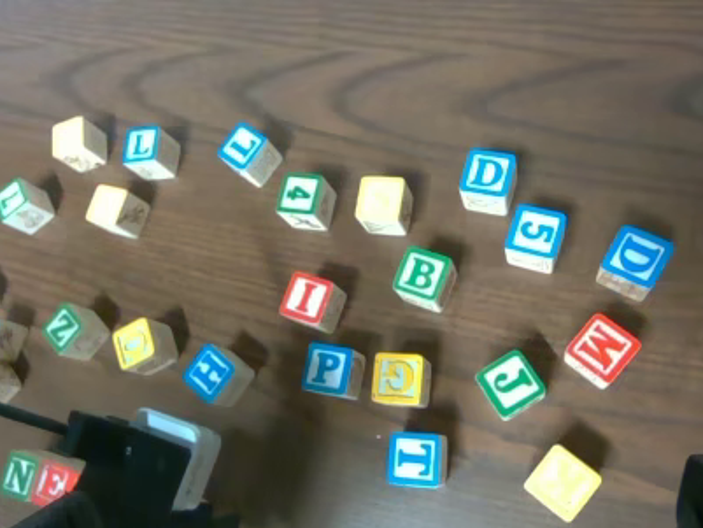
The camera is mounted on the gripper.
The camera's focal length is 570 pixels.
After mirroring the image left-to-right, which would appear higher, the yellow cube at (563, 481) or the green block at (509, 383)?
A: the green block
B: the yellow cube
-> A: the green block
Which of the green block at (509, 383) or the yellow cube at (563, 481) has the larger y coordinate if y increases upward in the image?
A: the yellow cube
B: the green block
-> B: the green block
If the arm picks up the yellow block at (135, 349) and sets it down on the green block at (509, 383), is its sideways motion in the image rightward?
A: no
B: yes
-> B: yes
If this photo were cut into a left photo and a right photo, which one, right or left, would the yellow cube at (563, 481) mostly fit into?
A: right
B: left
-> A: right
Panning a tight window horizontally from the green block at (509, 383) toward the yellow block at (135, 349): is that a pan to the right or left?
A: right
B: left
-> B: left
